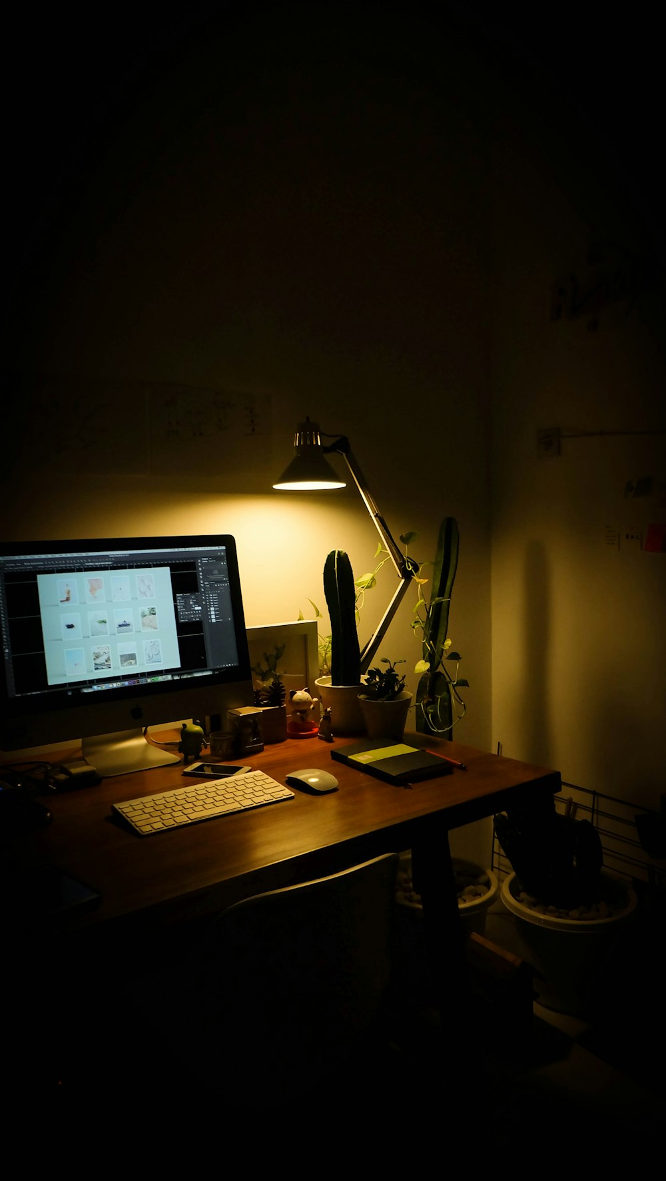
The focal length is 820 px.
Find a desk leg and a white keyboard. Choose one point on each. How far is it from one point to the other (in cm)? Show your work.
Desk leg: pixel (447, 956), depth ≈ 140.8 cm
White keyboard: pixel (201, 802), depth ≈ 135.4 cm
Difference in the image plane ≈ 49.8 cm
Depth difference = 140.8 - 135.4 = 5.4 cm
Total distance = √(difference in the image plane² + depth difference²) = √(49.8² + 5.4²) = 50.1 cm
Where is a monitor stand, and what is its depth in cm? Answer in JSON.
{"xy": [124, 753], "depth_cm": 158.8}
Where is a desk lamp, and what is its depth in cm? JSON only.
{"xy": [328, 480], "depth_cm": 174.3}
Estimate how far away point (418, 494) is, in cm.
222.2
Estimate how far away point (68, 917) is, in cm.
103.3
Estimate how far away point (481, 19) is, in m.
2.028
